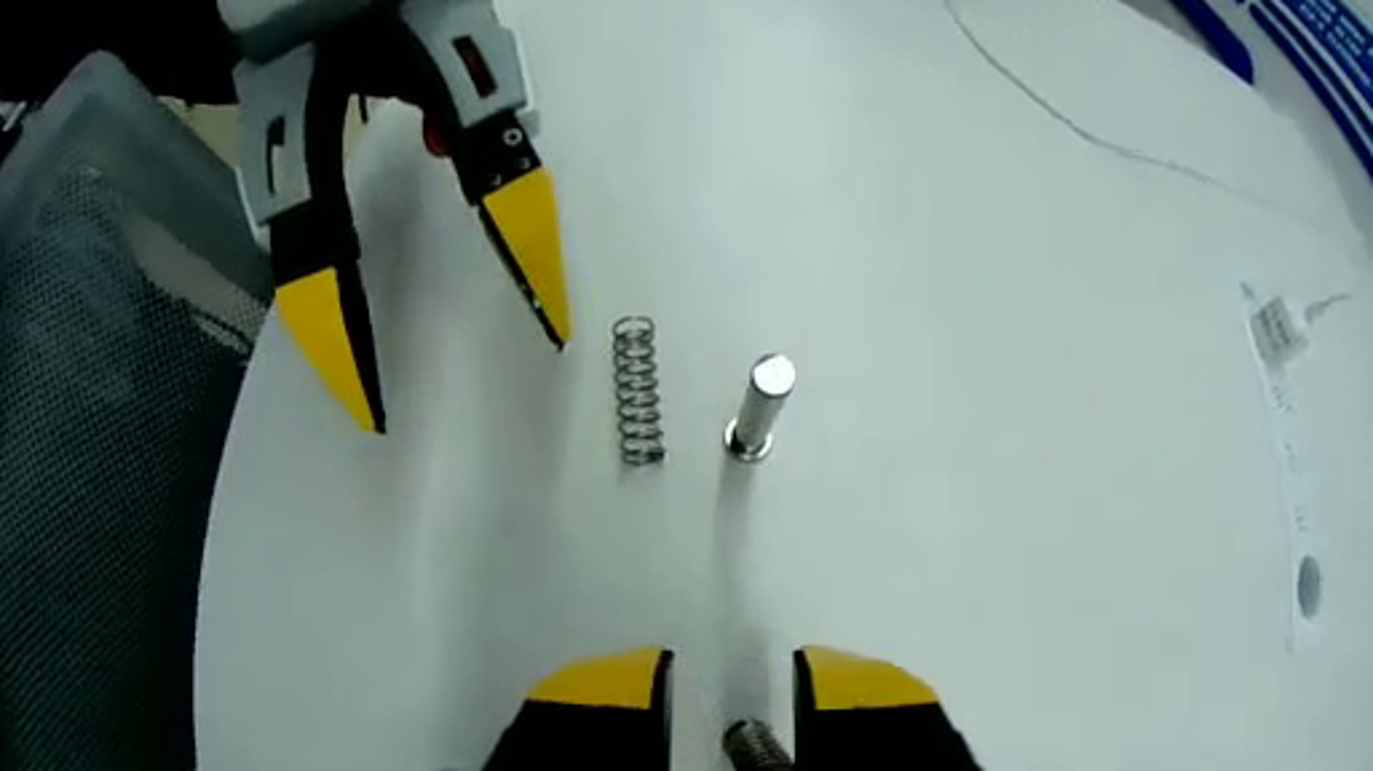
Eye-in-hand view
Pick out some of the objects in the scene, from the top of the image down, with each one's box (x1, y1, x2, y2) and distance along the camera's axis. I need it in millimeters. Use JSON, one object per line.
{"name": "metal spring", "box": [613, 316, 666, 466], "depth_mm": 205}
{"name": "silver metal pin", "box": [725, 353, 795, 463], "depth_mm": 146}

